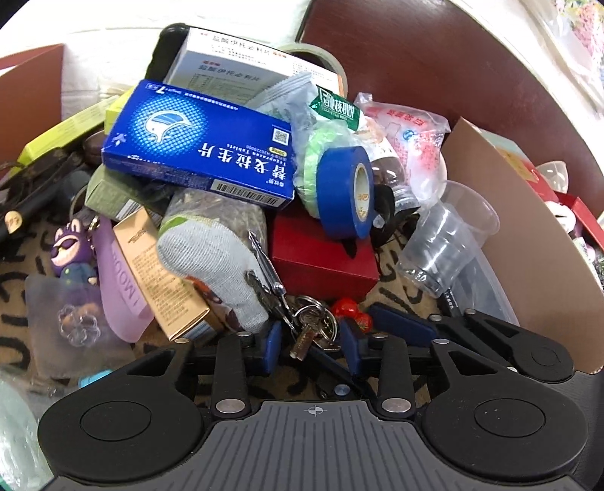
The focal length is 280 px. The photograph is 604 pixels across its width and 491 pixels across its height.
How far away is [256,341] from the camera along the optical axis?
10.4 cm

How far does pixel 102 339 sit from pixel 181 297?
0.05 metres

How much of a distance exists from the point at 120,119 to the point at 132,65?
0.18 m

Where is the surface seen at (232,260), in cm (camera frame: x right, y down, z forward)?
(-3.5, 0.2, 12.2)

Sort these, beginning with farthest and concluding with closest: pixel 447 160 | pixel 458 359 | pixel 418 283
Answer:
pixel 447 160 > pixel 418 283 > pixel 458 359

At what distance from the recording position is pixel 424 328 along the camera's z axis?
150 mm

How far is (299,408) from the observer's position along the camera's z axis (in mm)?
61

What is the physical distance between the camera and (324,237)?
0.17 meters

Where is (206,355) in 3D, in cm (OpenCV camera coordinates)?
(-3.8, 3.5, 9.1)

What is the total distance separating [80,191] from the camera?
129 mm

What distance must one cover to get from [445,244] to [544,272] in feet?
0.31

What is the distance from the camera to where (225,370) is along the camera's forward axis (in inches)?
3.00

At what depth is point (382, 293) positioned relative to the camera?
207 mm

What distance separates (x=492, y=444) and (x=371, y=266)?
142 mm

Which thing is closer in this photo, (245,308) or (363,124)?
(245,308)

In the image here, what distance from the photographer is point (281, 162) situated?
0.15 m

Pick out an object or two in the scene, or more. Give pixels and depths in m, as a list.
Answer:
- cardboard container [529, 242]: 0.190 m

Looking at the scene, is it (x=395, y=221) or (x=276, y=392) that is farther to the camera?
(x=395, y=221)
